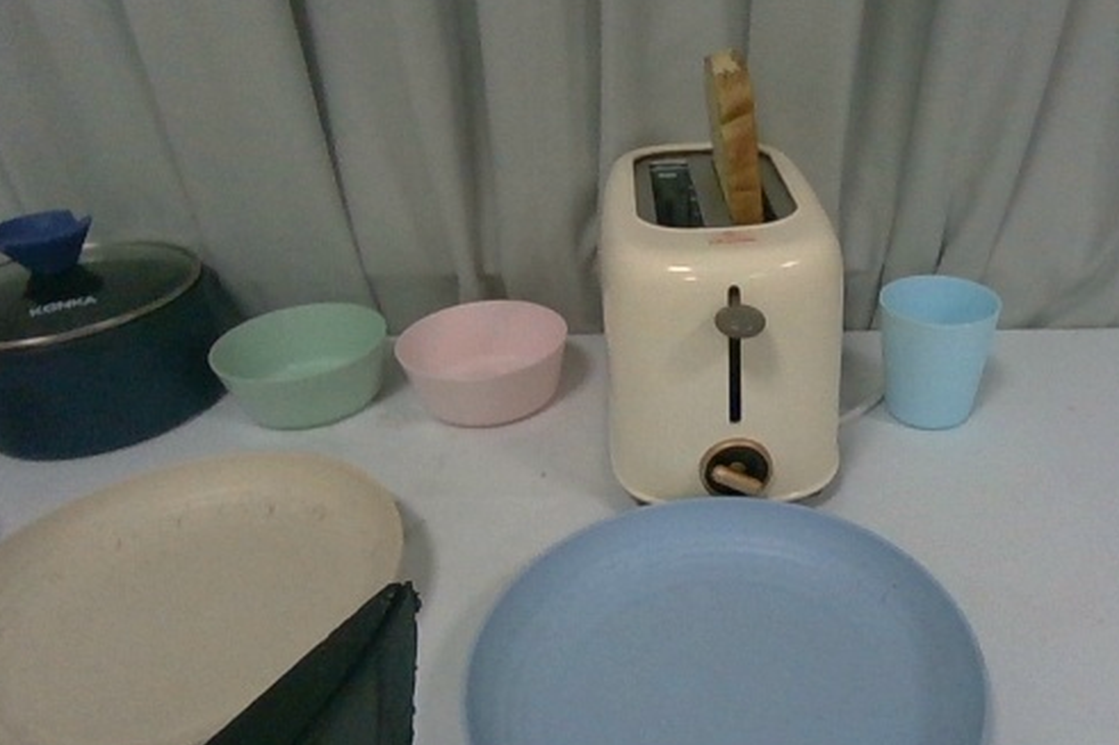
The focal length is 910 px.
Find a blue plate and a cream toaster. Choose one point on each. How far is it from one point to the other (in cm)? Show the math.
Blue plate: at (725, 693), depth: about 41.0 cm
Cream toaster: at (725, 315), depth: about 44.4 cm
Difference across the image: about 17.4 cm
Depth difference = 44.4 - 41.0 = 3.4 cm
Distance = sqrt(difference across the image^2 + depth difference^2) = sqrt(17.4^2 + 3.4^2) = 17.7 cm
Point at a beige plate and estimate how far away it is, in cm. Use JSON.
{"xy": [112, 634], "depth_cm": 45.0}
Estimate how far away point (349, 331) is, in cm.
68.6
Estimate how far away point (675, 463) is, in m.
0.499
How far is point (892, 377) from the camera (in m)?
0.600
